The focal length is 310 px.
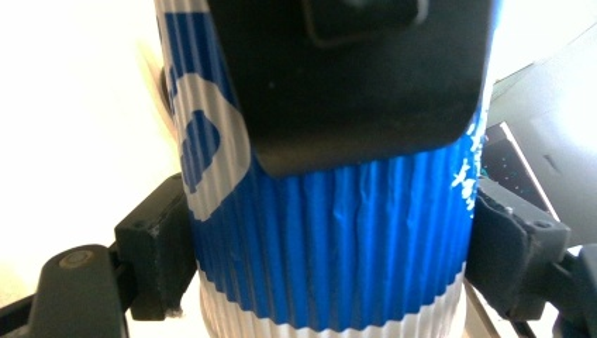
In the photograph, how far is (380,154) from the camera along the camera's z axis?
48mm

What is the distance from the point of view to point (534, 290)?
6.5 cm

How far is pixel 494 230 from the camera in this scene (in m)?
0.070

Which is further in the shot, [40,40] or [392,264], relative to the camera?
[40,40]

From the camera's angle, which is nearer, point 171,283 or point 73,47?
point 171,283

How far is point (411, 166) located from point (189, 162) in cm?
4.0

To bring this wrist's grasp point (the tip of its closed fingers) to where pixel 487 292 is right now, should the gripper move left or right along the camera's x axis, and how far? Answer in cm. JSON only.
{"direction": "right", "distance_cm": 3.7}

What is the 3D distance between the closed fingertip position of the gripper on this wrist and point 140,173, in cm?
11.2

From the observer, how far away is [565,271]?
5.8 centimetres

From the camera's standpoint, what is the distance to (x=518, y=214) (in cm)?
6.5

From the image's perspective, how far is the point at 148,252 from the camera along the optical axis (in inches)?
2.46

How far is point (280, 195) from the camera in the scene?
51mm

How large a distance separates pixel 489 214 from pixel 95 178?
6.30 inches

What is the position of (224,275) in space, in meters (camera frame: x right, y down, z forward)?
(-0.015, 0.021, 0.061)

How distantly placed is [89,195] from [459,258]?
0.150 m

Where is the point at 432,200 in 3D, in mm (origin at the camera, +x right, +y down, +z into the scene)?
(23, 6, 52)

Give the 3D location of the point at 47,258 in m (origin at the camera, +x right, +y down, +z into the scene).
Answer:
(-0.095, 0.034, 0.115)

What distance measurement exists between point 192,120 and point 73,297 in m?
0.035

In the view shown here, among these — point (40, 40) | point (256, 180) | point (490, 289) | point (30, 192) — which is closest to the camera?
point (256, 180)

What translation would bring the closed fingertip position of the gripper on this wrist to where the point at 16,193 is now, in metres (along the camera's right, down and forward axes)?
(-0.116, 0.003, 0.004)

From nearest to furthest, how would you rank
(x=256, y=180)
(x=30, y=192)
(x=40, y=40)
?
(x=256, y=180), (x=30, y=192), (x=40, y=40)

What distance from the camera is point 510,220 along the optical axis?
0.212 ft

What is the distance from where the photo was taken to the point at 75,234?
0.126 m

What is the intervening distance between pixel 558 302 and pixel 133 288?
3.38 inches

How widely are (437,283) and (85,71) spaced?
0.200m

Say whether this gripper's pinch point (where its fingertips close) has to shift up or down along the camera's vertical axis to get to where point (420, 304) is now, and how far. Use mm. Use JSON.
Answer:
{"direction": "down", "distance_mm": 21}

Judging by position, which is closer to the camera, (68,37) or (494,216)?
(494,216)
